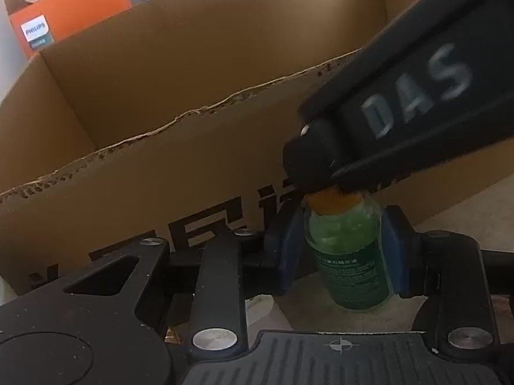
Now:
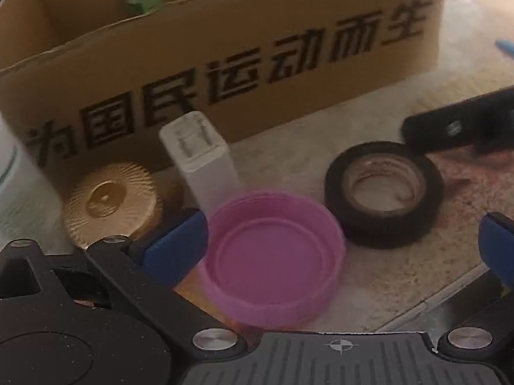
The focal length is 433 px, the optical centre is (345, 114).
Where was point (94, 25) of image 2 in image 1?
[131, 115]
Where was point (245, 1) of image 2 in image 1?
[296, 103]
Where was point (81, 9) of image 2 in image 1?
[114, 97]
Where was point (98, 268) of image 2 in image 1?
on the gripper
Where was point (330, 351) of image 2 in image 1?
on the gripper
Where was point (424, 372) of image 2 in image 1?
on the gripper
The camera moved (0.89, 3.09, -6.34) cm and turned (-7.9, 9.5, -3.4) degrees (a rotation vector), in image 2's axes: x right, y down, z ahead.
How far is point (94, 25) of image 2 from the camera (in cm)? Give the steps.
Same point in image 1: (131, 115)
Lens distortion: too large to triangulate
Depth ≈ 36.3 cm
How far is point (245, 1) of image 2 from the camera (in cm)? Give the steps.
Same point in image 1: (296, 103)
Lens distortion: too large to triangulate
Depth ≈ 21.2 cm
